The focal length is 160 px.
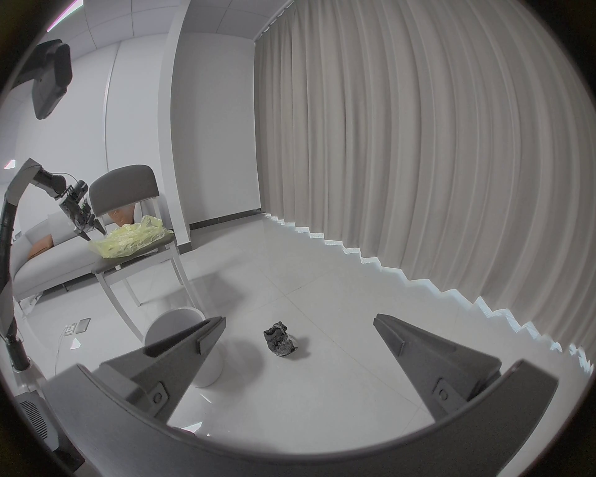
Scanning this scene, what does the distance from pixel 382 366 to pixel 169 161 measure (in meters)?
1.930

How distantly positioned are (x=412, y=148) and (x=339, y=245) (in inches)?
36.95

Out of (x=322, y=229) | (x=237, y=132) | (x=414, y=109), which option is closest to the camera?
(x=414, y=109)

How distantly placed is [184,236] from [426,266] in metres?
1.962

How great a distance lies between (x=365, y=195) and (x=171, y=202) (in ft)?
5.315

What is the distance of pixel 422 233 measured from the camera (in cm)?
78.3

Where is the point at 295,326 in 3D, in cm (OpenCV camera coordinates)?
(-0.7, 39.7, 68.0)

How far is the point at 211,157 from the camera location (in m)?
1.835

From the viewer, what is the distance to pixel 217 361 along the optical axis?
45.2 cm

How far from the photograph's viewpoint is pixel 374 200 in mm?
990

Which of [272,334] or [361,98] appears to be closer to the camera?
[272,334]

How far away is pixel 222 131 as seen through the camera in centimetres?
178.8

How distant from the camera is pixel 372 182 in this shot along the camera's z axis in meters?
0.953

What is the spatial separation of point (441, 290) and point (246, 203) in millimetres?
2450

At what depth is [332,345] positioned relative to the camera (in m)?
0.577

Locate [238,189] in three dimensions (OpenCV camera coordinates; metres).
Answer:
(-0.855, -0.724, 2.211)

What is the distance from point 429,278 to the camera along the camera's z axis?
81.9 centimetres

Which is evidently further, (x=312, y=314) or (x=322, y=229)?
(x=322, y=229)

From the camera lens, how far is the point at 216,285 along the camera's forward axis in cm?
95.3

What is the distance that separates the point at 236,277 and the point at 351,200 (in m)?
0.995

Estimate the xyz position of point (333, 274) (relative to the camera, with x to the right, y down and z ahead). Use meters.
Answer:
(0.238, 0.233, 1.035)

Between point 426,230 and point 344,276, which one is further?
point 344,276

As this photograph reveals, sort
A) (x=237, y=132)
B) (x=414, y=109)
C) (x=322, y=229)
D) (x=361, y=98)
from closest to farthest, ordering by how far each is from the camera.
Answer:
(x=414, y=109) < (x=361, y=98) < (x=322, y=229) < (x=237, y=132)
